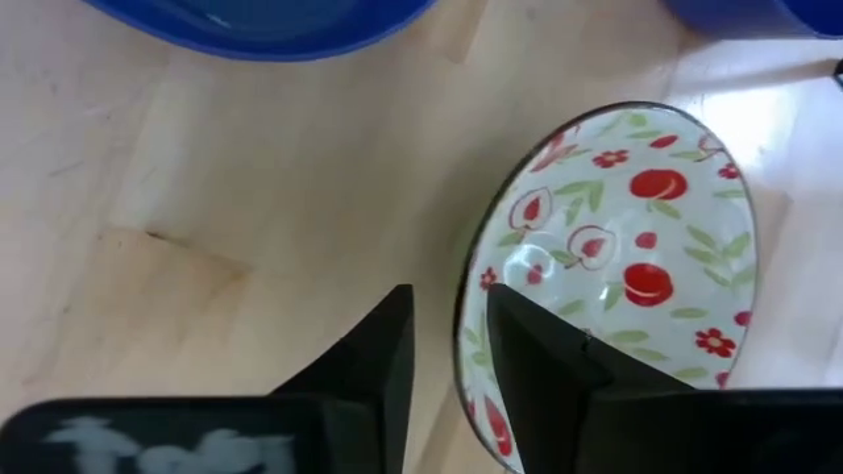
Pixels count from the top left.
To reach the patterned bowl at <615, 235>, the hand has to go right.
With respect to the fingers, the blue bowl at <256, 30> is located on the left.
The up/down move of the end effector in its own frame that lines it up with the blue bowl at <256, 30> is 3 inches up.
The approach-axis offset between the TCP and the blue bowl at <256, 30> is 2 inches.
